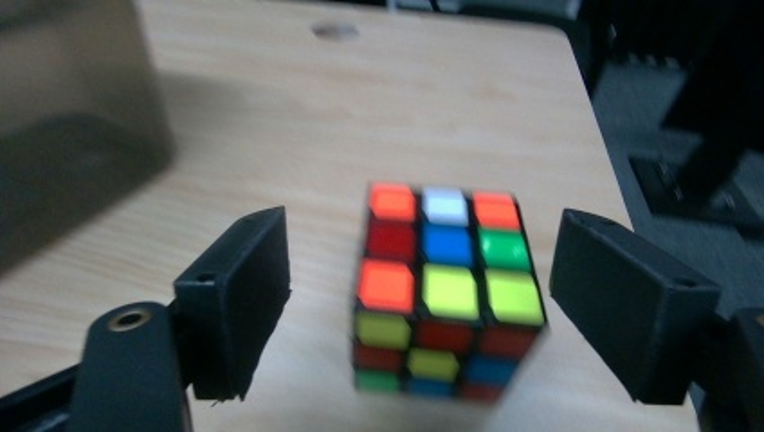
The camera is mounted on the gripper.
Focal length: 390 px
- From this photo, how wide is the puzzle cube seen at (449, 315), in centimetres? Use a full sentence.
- Measured across, the puzzle cube seen at (449, 315) comes to 5.2 centimetres.
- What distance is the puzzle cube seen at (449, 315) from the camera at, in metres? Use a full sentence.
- Relative to the camera, the puzzle cube seen at (449, 315) sits at a depth of 0.108 metres.
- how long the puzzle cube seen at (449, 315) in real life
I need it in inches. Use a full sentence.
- The physical length of the puzzle cube seen at (449, 315) comes to roughly 3.0 inches.
